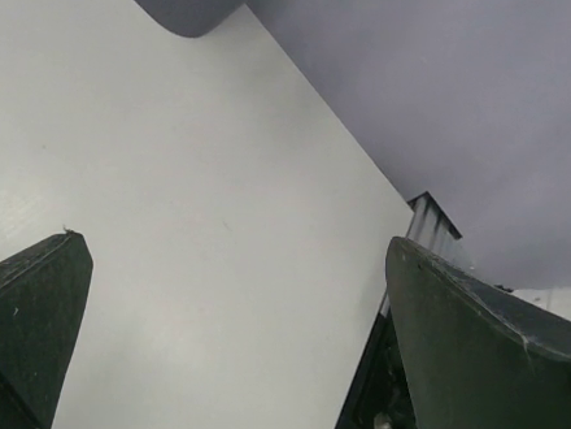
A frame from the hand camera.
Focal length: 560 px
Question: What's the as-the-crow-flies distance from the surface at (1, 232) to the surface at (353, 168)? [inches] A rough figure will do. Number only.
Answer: 19

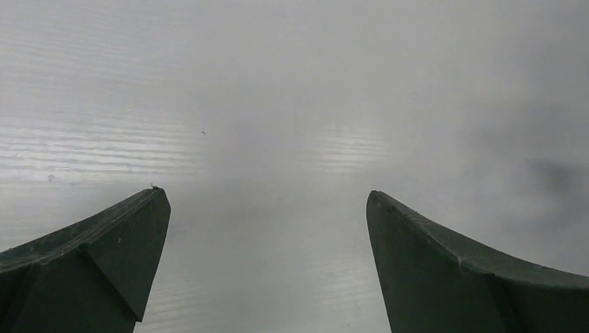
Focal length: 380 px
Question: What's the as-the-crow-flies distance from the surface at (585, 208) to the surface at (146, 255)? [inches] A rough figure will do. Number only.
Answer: 19

